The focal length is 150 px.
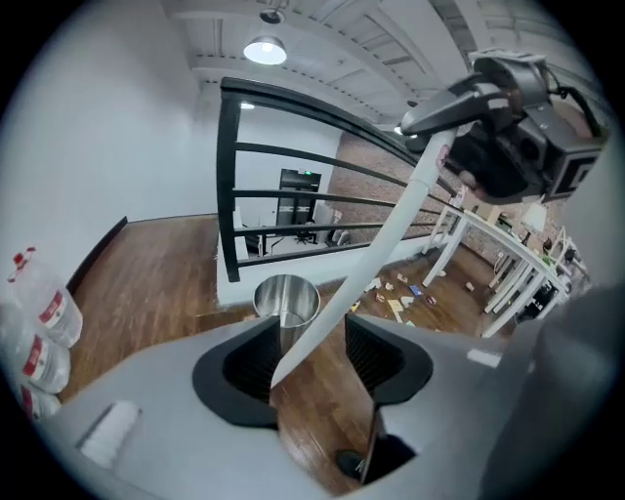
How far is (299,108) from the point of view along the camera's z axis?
0.44m

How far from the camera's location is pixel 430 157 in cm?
10.2

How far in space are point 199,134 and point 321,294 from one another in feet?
18.36

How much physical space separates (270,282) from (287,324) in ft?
0.76

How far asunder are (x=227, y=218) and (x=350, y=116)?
0.69 metres

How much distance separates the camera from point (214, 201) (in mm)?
4452

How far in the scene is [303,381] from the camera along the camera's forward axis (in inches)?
18.76

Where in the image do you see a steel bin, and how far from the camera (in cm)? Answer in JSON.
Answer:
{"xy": [286, 299], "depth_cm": 63.5}

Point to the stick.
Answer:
[376,255]

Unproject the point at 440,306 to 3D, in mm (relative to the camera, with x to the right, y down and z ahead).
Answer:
(1088, 517, 967)

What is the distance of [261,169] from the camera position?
493.7cm

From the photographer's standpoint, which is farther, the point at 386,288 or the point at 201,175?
the point at 201,175

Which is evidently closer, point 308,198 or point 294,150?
point 294,150

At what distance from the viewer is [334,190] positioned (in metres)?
6.56

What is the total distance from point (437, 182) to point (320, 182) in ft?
19.21

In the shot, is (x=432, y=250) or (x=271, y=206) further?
(x=271, y=206)

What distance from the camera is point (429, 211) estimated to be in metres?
1.45

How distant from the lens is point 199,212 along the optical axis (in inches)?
169.19

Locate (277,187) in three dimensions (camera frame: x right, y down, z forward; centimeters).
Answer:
(-142.6, -234.3, 567.6)
